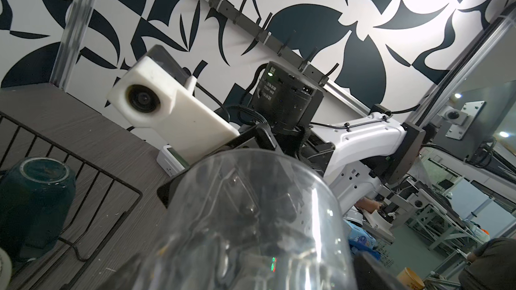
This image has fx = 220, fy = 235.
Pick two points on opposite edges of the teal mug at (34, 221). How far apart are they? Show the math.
Physical size ≈ 11.9 cm
Opposite edges: (14, 166), (46, 252)
Size in pixels = sqrt((46 - 14)^2 + (252 - 166)^2) = 92 px
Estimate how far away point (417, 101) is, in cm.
70.2
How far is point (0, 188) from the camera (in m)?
0.249
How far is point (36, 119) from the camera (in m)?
0.518
